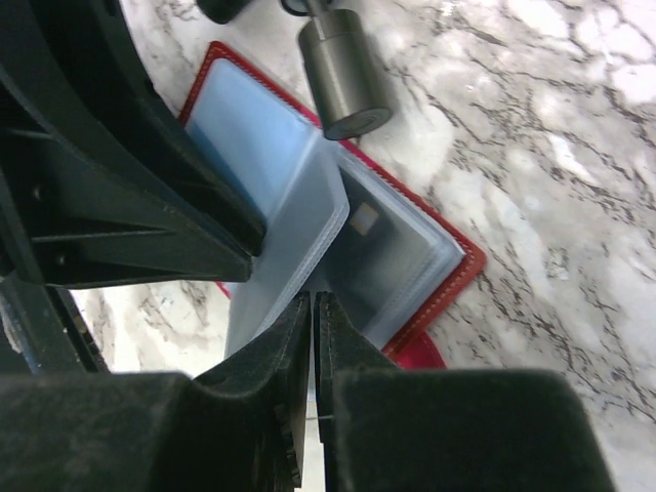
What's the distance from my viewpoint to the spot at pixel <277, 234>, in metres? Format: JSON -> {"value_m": 0.180}
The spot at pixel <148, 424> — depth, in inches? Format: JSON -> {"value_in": 1.4}
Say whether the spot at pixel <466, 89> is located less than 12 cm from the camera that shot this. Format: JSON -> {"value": false}
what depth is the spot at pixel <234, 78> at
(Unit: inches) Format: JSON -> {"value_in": 7.5}
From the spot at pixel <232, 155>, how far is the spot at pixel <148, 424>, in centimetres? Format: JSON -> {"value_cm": 17.1}
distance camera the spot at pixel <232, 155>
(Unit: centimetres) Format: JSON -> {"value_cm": 19.2}
